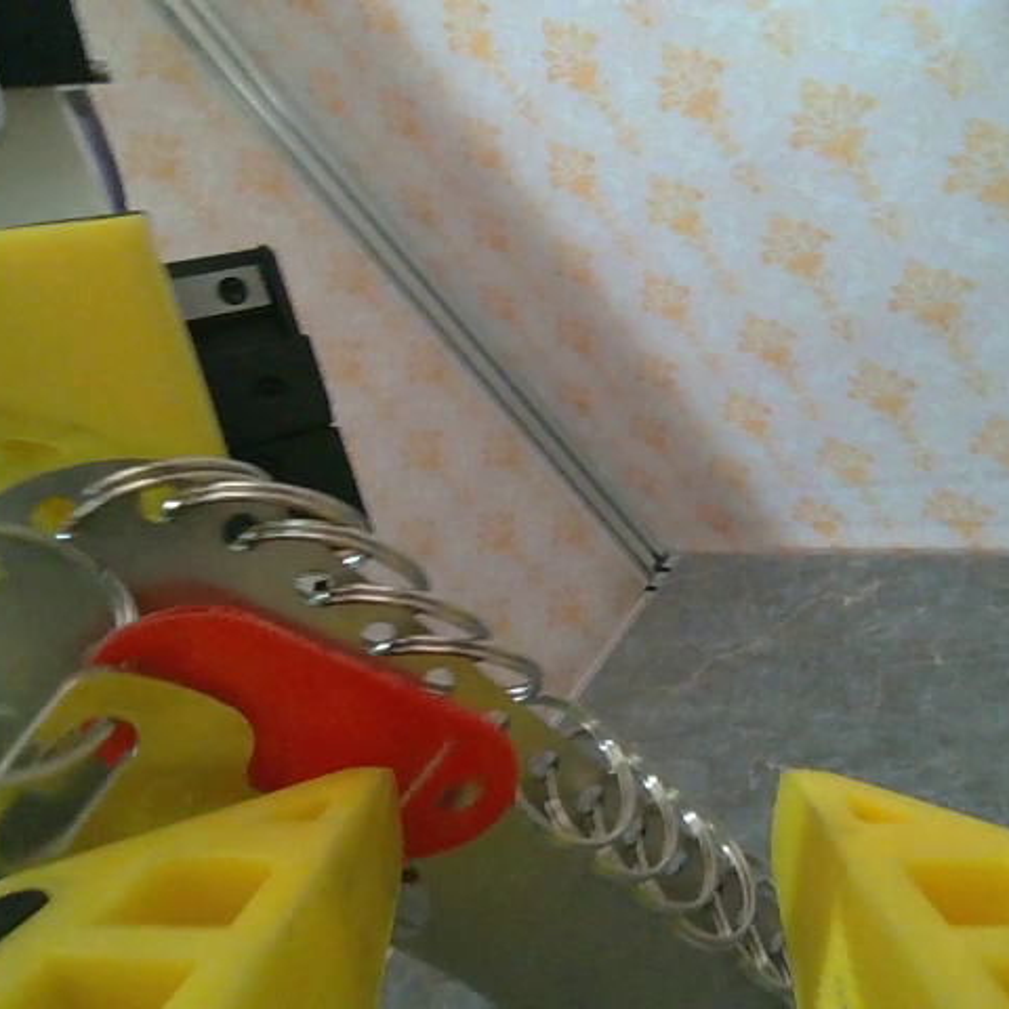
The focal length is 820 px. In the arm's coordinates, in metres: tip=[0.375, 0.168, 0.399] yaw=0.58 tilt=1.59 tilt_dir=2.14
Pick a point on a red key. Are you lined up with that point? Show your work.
Red key: pixel (305, 715)
Where the gripper would land if lowered straight down: (589, 806)
Gap right in the image ≈ -0.016 m
Gap up in the image ≈ -0.002 m
Image right, in the arm's axes = (cos(yaw), sin(yaw)) = (cos(0.58), sin(0.58)) = (0.836, 0.548)
Image up, in the arm's axes = (-sin(yaw), cos(yaw)) = (-0.548, 0.836)
Move = gap right · image right + gap up · image up = -0.016 · (0.836, 0.548) + (-0.002) · (-0.548, 0.836) = (-0.012, -0.010) m
New position = tip + move = (0.375, 0.168) + (-0.012, -0.010) = (0.363, 0.158) m
Length of the move = √((-0.012)² + (-0.010)²) = 0.016 m
Lined up (within 0.02 m)? 0.016 < 0.02, so yes
